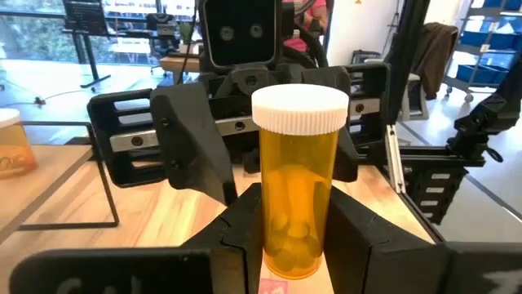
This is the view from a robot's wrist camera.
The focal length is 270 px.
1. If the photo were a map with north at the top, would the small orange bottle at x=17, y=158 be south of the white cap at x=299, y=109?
yes
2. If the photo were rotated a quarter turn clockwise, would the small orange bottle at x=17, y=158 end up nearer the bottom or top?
top
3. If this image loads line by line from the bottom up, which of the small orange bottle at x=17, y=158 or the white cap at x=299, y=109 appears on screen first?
the small orange bottle
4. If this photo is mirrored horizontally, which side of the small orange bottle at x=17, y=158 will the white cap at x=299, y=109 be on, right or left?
left
